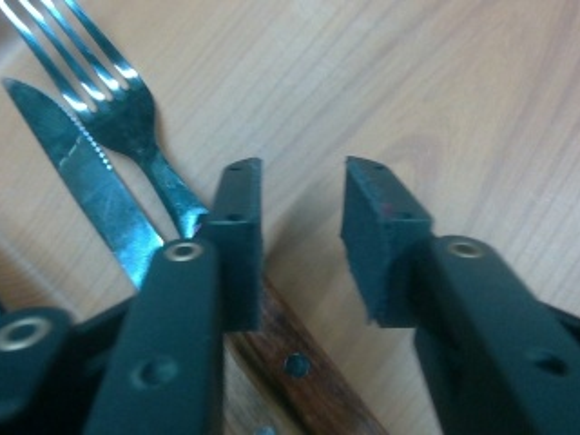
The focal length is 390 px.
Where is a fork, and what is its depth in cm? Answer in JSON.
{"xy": [118, 113], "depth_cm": 13.4}
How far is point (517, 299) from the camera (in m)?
0.064
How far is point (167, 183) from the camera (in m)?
0.130
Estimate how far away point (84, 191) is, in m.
0.119
